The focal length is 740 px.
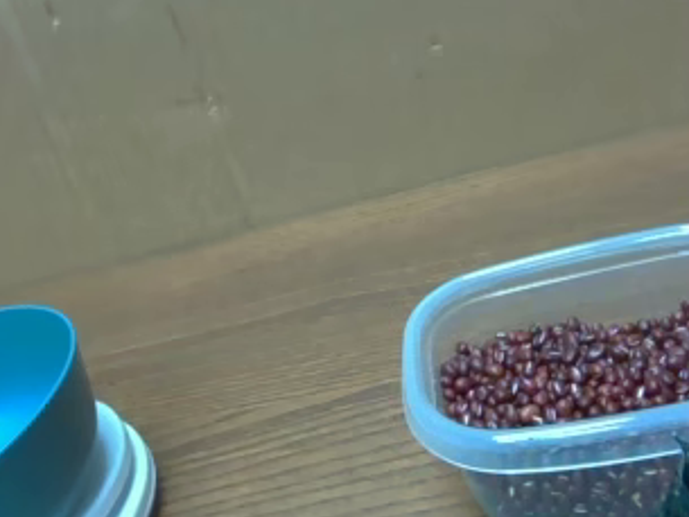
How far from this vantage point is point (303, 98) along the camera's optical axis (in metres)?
0.600

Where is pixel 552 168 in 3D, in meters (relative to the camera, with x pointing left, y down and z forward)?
(-0.164, -0.072, 0.586)

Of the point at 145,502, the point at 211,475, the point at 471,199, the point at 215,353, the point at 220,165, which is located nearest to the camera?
the point at 145,502

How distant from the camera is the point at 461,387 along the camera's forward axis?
32.6 centimetres

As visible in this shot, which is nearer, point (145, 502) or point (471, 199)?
point (145, 502)

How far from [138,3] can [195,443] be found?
354 mm

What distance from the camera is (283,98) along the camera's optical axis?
1.971ft

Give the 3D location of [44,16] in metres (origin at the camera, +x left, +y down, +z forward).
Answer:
(0.246, -0.197, 0.578)

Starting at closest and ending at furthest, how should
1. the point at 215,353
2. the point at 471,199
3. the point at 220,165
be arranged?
the point at 215,353
the point at 471,199
the point at 220,165

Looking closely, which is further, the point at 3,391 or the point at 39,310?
the point at 3,391

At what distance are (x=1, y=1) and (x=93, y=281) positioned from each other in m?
0.252

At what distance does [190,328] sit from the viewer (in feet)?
1.748

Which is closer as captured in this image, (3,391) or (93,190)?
(3,391)

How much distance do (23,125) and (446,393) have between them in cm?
47.6

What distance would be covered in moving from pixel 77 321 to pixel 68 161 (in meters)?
0.147

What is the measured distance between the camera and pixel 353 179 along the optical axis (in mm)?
630

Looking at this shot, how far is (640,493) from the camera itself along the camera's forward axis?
0.852 ft

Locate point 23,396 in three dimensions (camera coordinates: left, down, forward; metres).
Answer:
(0.177, 0.076, 0.397)

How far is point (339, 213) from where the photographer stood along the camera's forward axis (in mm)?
631

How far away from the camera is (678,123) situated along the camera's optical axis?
0.588 m

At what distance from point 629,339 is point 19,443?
0.846 ft

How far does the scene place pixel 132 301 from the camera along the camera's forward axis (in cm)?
59.9

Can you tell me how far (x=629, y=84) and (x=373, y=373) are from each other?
0.328 m
